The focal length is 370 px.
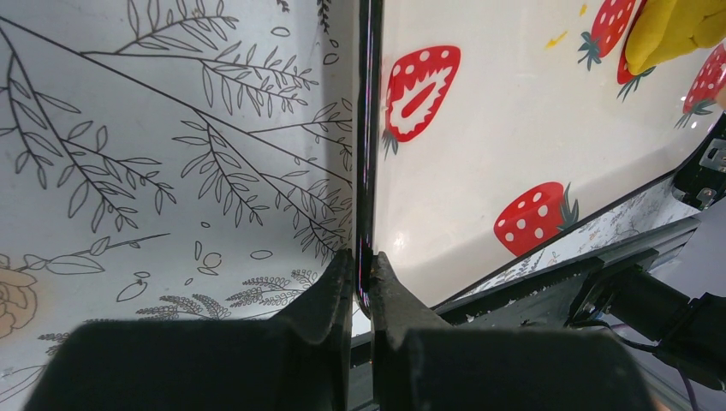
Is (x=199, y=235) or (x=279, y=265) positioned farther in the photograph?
(x=279, y=265)

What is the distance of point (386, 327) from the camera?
71mm

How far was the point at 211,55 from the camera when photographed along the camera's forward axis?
90 millimetres

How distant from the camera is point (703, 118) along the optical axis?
0.323 metres

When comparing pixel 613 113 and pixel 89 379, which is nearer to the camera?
pixel 89 379

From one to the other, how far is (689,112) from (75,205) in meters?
0.405

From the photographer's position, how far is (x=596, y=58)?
0.183 m

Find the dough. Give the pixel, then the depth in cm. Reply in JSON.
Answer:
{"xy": [676, 30], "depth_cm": 18.9}

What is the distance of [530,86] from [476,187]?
51 millimetres

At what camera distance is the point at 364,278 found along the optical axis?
136mm

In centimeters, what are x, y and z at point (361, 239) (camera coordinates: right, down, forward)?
(-0.1, 1.1, 13.8)

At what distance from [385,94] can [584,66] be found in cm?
12.2

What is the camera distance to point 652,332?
1.275 feet

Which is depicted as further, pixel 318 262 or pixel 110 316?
pixel 318 262

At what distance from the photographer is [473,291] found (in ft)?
0.785

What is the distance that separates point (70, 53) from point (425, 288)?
17.3 centimetres

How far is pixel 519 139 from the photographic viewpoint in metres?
0.181

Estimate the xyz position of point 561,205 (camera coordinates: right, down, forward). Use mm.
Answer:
(132, -2, 246)
